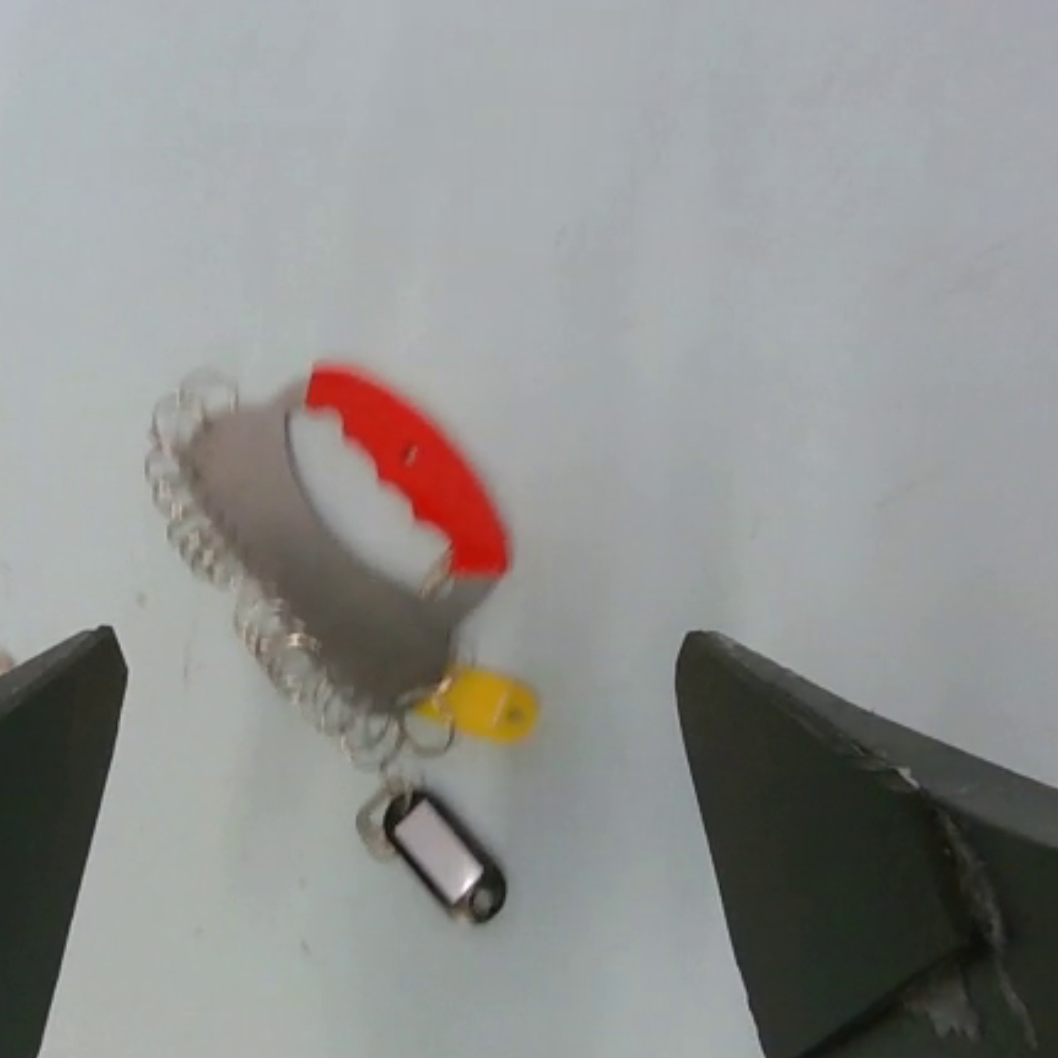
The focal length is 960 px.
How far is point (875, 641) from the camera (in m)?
0.290
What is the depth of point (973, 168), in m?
0.326
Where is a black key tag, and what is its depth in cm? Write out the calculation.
Pixel: (420, 828)
Endpoints: (385, 791), (498, 914)
Apparent size = sqrt((498 - 385)^2 + (914 - 791)^2) = 167 px
True size: about 5.3 cm
Depth = focal length * true size / apparent size = 960 * 5.3 / 167 = 30.5 cm
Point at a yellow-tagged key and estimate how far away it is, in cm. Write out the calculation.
Pixel: (489, 705)
Endpoints: (439, 687), (533, 722)
Apparent size = sqrt((533 - 439)^2 + (722 - 687)^2) = 100 px
True size: about 3.4 cm
Depth = focal length * true size / apparent size = 960 * 3.4 / 100 = 32.6 cm
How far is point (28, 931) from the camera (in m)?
0.114
